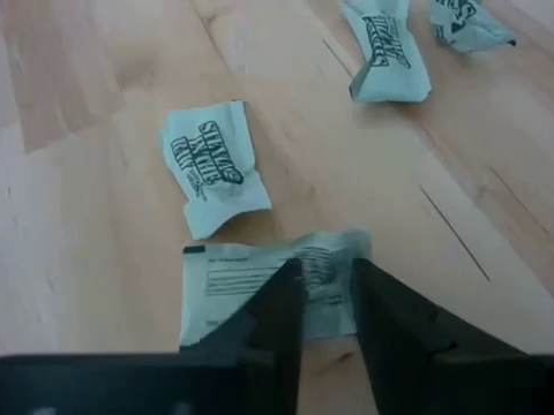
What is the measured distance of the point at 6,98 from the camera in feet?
0.51

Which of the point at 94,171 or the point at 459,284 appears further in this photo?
the point at 94,171

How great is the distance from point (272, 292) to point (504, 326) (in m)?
0.06

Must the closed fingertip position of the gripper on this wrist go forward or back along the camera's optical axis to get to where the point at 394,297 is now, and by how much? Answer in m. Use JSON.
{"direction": "back", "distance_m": 0.030}

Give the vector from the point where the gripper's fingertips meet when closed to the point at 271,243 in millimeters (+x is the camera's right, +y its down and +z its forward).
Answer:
(-17, -9, 1)

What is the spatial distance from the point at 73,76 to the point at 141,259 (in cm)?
9.0

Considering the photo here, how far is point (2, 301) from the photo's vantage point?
0.12 m

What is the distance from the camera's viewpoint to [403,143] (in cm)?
11.9

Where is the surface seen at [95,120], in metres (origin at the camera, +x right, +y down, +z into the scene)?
(-0.068, -0.033, 0.144)

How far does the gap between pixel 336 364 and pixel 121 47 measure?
14.8 centimetres

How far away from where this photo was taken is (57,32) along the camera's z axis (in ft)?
0.56

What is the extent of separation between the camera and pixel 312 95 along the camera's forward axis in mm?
133

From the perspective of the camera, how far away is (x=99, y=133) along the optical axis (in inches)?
5.55

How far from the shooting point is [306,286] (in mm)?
102

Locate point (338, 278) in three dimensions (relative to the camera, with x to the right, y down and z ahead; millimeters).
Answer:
(17, 20, 104)

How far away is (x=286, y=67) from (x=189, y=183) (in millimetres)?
60

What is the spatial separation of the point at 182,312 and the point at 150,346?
0.01 m

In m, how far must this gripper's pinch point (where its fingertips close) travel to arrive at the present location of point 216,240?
0.04

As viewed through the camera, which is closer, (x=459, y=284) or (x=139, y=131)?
(x=459, y=284)

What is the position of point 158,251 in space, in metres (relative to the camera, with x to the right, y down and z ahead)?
(-0.036, 0.014, 0.117)

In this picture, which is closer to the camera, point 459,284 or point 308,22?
point 459,284

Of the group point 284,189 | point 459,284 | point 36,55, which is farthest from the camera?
point 36,55

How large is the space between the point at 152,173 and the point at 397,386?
0.10 meters

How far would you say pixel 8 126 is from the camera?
0.492 ft

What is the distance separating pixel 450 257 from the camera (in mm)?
101

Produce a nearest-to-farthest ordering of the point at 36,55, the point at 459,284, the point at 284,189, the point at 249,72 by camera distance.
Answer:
the point at 459,284 < the point at 284,189 < the point at 249,72 < the point at 36,55

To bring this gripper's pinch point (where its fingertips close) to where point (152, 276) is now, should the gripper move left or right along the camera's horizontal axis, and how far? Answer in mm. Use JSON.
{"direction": "left", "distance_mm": 53}
